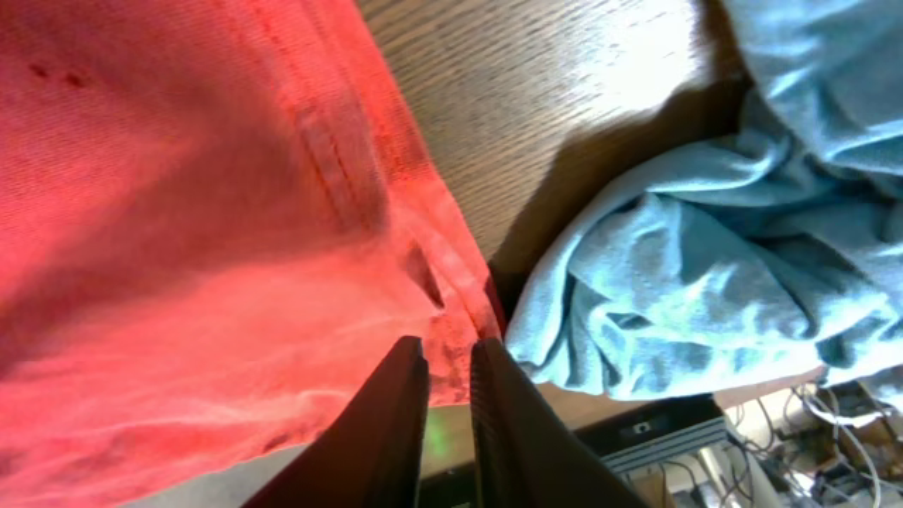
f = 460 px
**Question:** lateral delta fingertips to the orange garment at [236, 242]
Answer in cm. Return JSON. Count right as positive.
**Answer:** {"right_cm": -5.9}

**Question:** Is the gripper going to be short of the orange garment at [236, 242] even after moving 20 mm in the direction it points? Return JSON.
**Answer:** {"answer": true}

